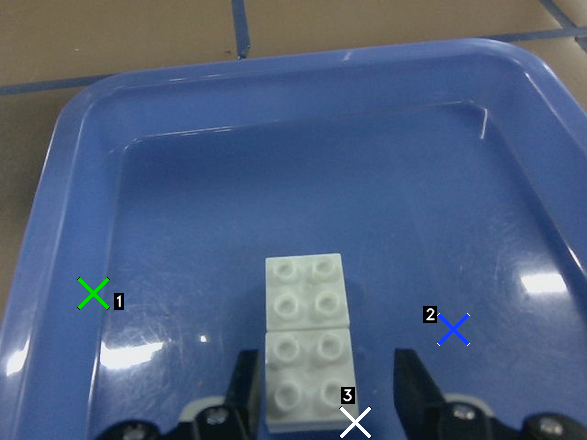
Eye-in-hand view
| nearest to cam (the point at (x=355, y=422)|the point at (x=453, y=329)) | point at (x=355, y=422) |
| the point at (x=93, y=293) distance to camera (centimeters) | 19.2 |
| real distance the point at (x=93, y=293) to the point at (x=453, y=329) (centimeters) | 16.0 |
